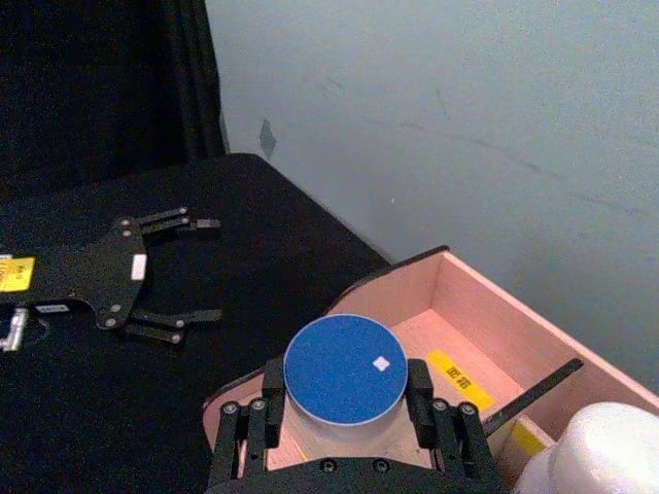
camera depth of the blue lid at (342, 368) ... 15.4 centimetres
pixel (272, 259) depth from viewpoint ... 50.4 centimetres
pixel (555, 71) or pixel (330, 262) farther away ... Pixel (330, 262)
pixel (320, 136) camera distance ... 55.9 centimetres
